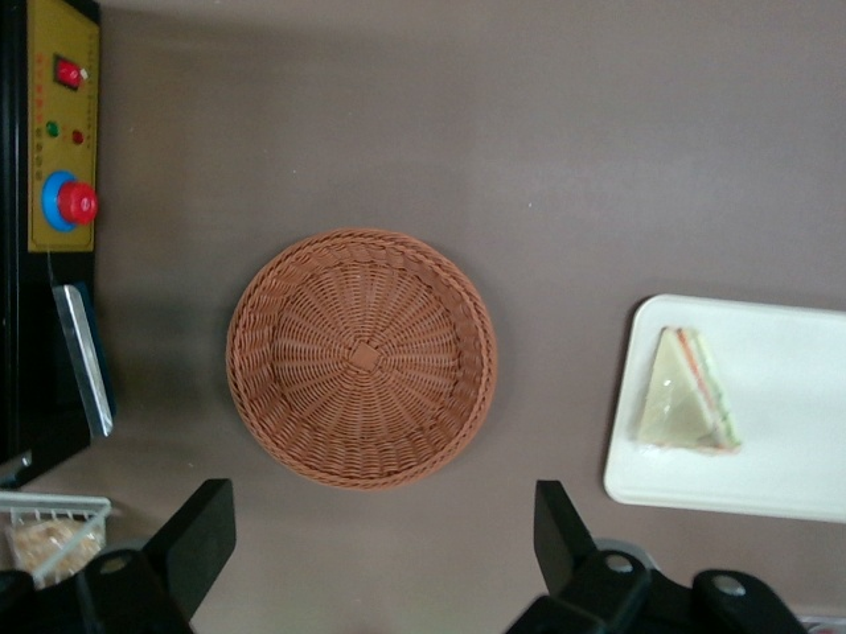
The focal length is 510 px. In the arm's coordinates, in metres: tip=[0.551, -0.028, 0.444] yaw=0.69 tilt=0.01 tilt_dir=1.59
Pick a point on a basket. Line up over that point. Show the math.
Basket: pixel (362, 344)
Going straight down, the gripper lands at: (411, 311)
Offset right in the picture ~ -0.057 m
Offset up in the picture ~ -0.039 m
Picture right, in the arm's axes = (cos(yaw), sin(yaw)) = (cos(0.69), sin(0.69)) = (0.771, 0.637)
Picture up, in the arm's axes = (-sin(yaw), cos(yaw)) = (-0.637, 0.771)
Move = offset right * picture right + offset up * picture up = -0.057 * (0.771, 0.637) + (-0.039) * (-0.637, 0.771) = (-0.019, -0.066) m
Target = tip + move = (0.551, -0.028) + (-0.019, -0.066) = (0.532, -0.094) m
Distance to move = sqrt((-0.019)**2 + (-0.066)**2) = 0.069 m
Lined up before moving (within 0.02 m)? 0.069 >= 0.02, so no
